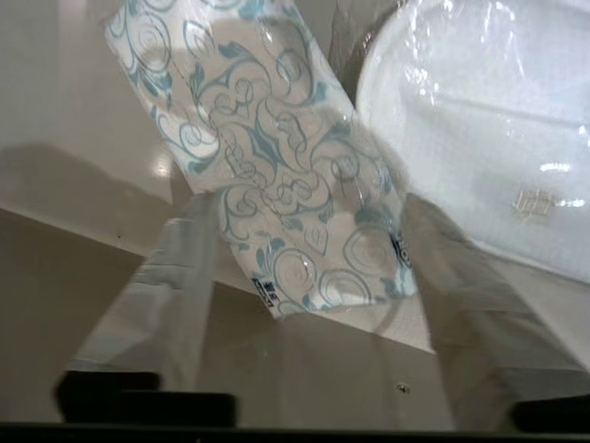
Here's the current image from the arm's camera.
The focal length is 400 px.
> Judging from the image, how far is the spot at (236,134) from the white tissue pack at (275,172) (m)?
approx. 0.03 metres
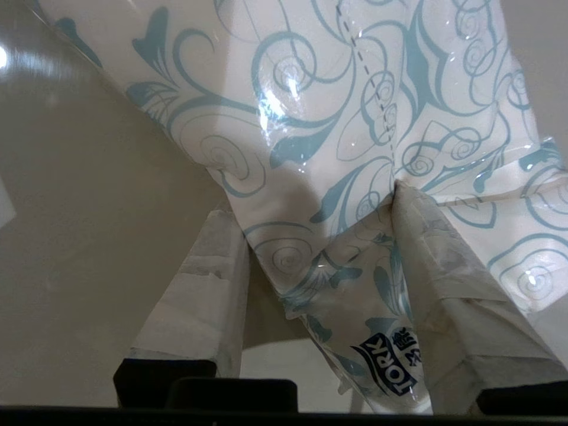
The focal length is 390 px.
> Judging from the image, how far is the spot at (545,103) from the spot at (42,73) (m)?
approx. 0.23 metres
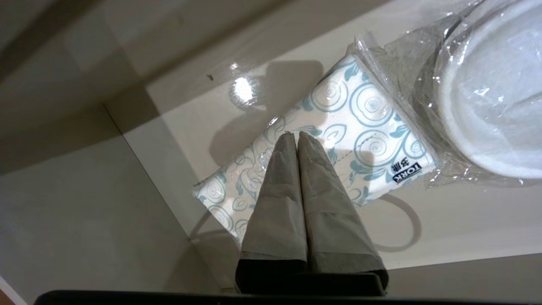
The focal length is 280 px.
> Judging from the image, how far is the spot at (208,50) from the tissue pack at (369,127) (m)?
approx. 0.15 metres
